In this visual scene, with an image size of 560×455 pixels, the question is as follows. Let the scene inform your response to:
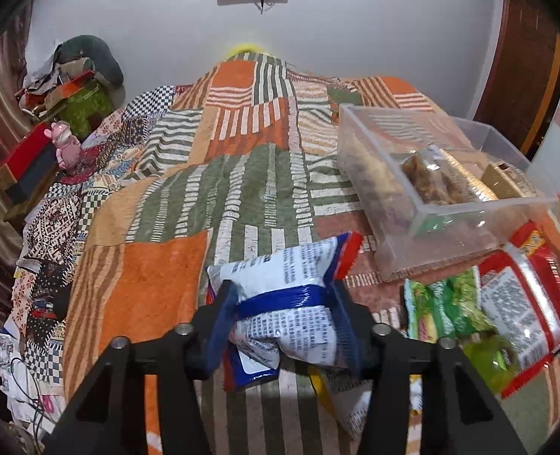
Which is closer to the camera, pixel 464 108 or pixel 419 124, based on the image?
pixel 419 124

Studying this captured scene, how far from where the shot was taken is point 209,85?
507 mm

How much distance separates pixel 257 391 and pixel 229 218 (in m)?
0.140

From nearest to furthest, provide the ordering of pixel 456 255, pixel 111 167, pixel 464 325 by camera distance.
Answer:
1. pixel 464 325
2. pixel 456 255
3. pixel 111 167

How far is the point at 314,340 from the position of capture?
0.098m

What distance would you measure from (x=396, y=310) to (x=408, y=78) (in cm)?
189.8

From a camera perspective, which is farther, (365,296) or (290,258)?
(365,296)

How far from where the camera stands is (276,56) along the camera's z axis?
1160 mm

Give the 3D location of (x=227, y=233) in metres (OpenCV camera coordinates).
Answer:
(-0.044, 0.005, 0.189)

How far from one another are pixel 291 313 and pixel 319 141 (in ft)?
0.937

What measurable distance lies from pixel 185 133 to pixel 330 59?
131.4 cm

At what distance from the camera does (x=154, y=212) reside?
23.6 cm

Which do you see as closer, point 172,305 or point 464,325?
point 464,325

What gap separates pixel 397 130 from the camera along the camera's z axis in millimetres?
218

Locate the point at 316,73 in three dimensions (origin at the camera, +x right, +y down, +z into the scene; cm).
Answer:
(24.3, -103.7, 127.5)

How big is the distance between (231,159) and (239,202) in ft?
0.277

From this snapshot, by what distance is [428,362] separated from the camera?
0.190 ft

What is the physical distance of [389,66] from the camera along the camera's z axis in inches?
48.24

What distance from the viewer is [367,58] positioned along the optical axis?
118.4 cm

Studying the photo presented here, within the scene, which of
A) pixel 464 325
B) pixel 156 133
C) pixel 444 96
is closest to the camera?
pixel 464 325

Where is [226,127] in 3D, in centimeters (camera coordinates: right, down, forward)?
(-11.6, -21.3, 44.9)

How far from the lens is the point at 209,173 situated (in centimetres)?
26.0

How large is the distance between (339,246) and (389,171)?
64 mm
